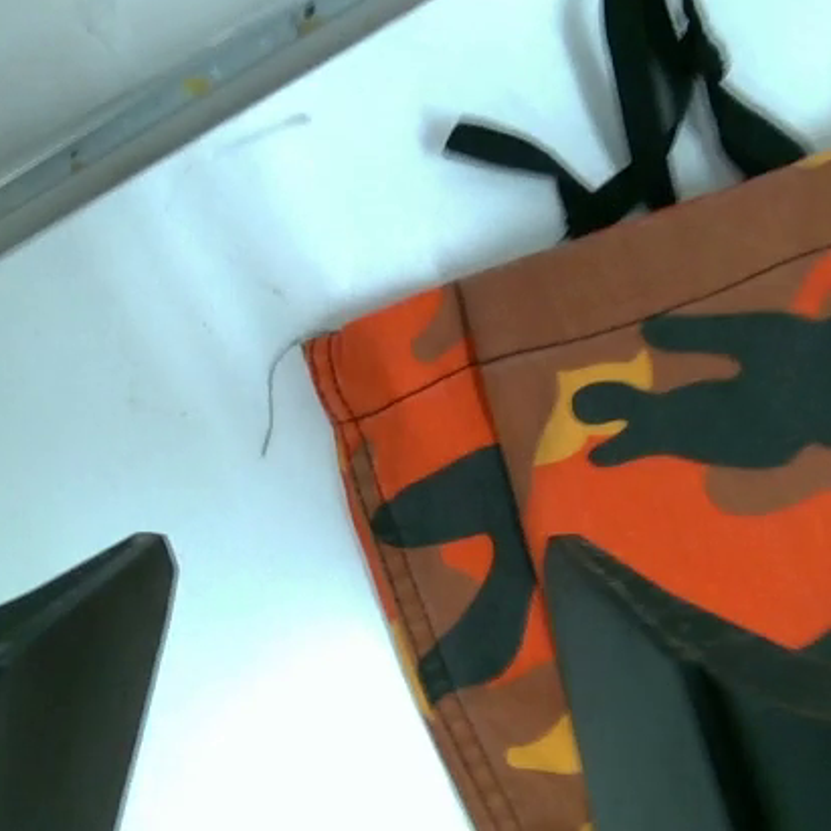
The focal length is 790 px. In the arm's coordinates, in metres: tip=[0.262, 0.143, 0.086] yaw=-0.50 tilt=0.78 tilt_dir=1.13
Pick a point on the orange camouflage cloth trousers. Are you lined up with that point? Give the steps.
Orange camouflage cloth trousers: pixel (749, 389)
Where the gripper would land if lowered straight down: (378, 493)
Error right in the picture ≈ 0.098 m
Error up in the picture ≈ 0.027 m
Picture right, in the arm's axes = (cos(yaw), sin(yaw)) = (cos(-0.50), sin(-0.50)) = (0.878, -0.479)
Picture up, in the arm's axes = (-sin(yaw), cos(yaw)) = (0.479, 0.878)
Move = error right * picture right + error up * picture up = 0.098 * (0.878, -0.479) + 0.027 * (0.479, 0.878) = (0.099, -0.023) m
Goal = tip + move = (0.262, 0.143) + (0.099, -0.023) = (0.361, 0.120) m
Length of the move = sqrt(0.099^2 + (-0.023)^2) = 0.102 m
Lined up (within 0.02 m)? 0.102 >= 0.02, so no
